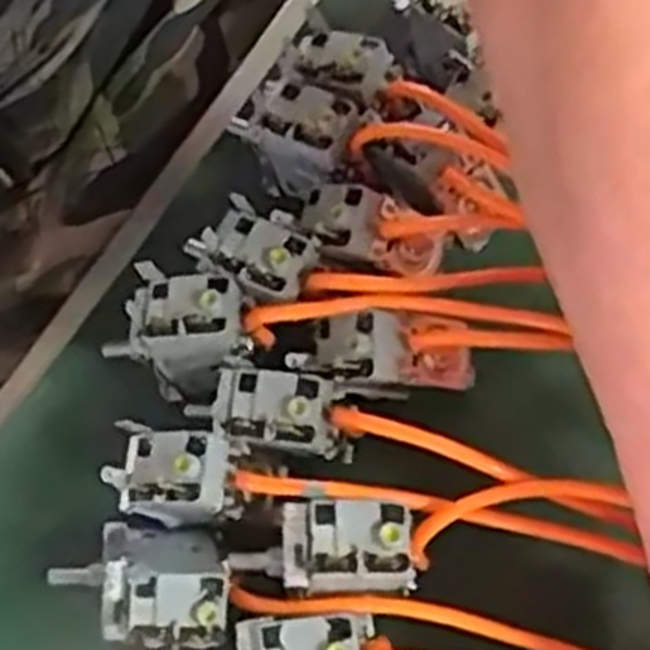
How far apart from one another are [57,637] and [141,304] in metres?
0.119

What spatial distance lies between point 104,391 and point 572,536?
177mm

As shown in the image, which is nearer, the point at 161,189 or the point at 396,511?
the point at 396,511

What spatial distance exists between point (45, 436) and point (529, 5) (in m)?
0.231

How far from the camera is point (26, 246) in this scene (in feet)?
1.501

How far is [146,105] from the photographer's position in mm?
479

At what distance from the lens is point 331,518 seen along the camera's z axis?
314mm

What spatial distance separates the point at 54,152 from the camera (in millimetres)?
478

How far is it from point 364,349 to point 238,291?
0.157ft

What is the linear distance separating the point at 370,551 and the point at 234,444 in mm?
57

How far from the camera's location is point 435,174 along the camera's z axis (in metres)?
0.358

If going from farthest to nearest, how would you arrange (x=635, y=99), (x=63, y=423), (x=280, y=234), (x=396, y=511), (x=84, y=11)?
1. (x=84, y=11)
2. (x=63, y=423)
3. (x=280, y=234)
4. (x=396, y=511)
5. (x=635, y=99)

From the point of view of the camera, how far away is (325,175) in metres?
0.369

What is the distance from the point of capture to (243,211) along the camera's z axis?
362mm

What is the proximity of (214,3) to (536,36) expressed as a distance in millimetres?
263

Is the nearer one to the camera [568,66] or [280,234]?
[568,66]

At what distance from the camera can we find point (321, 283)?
352 millimetres

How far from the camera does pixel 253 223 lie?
35.9 centimetres

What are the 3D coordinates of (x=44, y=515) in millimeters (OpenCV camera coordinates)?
(-101, 69, 382)

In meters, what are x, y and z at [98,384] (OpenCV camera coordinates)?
(-0.085, 0.022, 0.396)

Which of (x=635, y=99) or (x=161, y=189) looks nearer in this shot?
(x=635, y=99)

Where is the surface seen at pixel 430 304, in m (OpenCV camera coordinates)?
(0.033, -0.006, 0.338)

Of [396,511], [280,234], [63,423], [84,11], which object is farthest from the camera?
[84,11]
